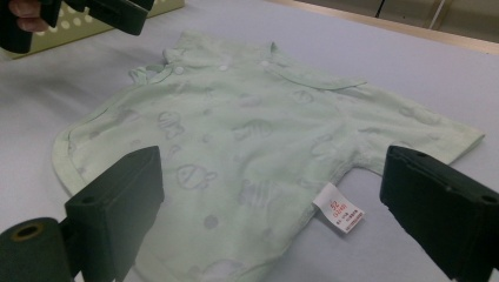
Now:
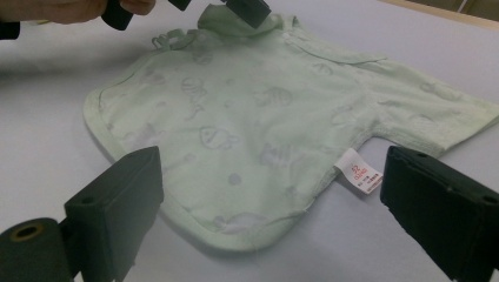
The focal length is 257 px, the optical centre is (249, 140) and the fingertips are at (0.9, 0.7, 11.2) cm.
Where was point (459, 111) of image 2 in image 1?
[438, 136]
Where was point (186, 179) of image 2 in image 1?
[161, 224]
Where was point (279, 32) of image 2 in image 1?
[258, 60]
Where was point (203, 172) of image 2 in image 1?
[178, 216]
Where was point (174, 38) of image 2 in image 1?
[152, 70]
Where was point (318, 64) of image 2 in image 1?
[298, 91]
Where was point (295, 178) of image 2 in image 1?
[273, 218]
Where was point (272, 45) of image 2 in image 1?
[252, 74]
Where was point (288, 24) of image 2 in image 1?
[267, 50]
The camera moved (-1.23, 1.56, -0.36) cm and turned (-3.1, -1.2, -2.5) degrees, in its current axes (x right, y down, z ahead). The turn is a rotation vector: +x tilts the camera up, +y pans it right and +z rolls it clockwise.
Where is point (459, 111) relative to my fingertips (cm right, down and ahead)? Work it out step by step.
Match in image 1: (438, 136)
Lens distortion: small
With the camera's turn undone = (438, 136) rotated by (3.1, 1.2, 2.5) degrees = (447, 130)
Parallax in y = 130 - 111 = 19 px
Pixels from centre = 130 - 140 = -10 px
Depth = (focal length · move down - pixels from centre · move ahead) / parallax = (257 · 1.56 - (-10) · (-0.36)) / 19 = (400.92 - 3.6) / 19 = 397.32 / 19 = 20.9 cm
Right of the camera ≈ 17.3 cm
Down from the camera ≈ -2.4 cm
Offset = (right, down, depth) - fingertips = (17.3, -2.4, 20.9) - (0.9, 0.7, 11.2) = (16.4, -3.1, 9.7) cm
Would the fingertips close on that exact spot? no
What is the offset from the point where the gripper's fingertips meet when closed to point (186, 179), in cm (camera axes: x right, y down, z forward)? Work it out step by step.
Match in image 1: (161, 224)
Lens distortion: small
With the camera's turn undone = (161, 224) rotated by (3.1, 1.2, 2.5) degrees = (165, 205)
Parallax in y = 205 - 179 = 26 px
Pixels from centre = 205 - 140 = 65 px
Depth = (focal length · move down - pixels from centre · move ahead) / parallax = (257 · 1.56 - 65 · (-0.36)) / 26 = (400.92 - (-23.4)) / 26 = 424.32 / 26 = 16.3 cm
Right of the camera = (x - centre x) · depth / focal length = (186 - 249) · 16.3 / 257 = -4.0 cm
Down from the camera = (y - centre y) · depth / focal length = (179 - 140) · 16.3 / 257 = 2.5 cm
Offset = (right, down, depth) - fingertips = (-4.0, 2.5, 16.3) - (0.9, 0.7, 11.2) = (-4.9, 1.8, 5.1) cm
Would the fingertips close on that exact spot? no
